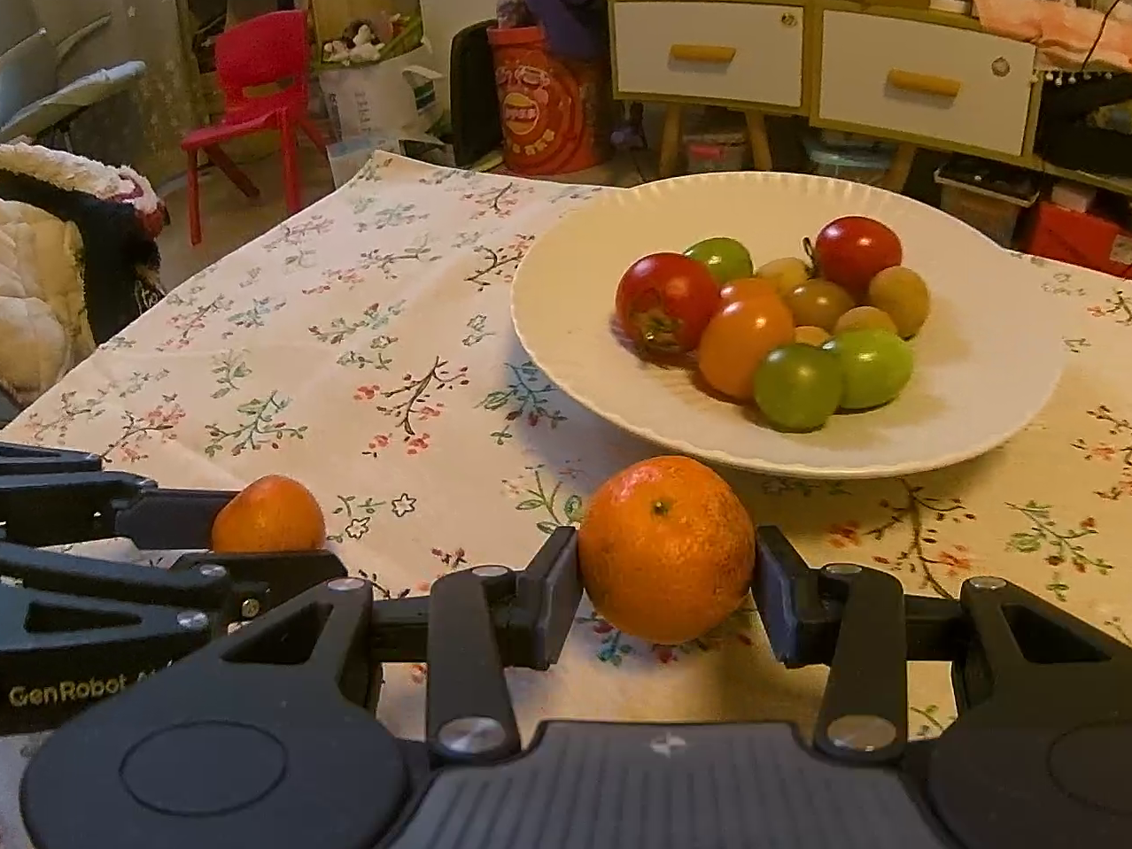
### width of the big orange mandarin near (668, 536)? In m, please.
0.036

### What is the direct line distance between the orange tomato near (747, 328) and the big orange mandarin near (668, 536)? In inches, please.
4.4

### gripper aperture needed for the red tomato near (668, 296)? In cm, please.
3.7

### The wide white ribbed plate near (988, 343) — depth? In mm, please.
232

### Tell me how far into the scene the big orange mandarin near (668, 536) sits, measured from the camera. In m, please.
0.123

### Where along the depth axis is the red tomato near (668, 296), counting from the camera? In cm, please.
22.8

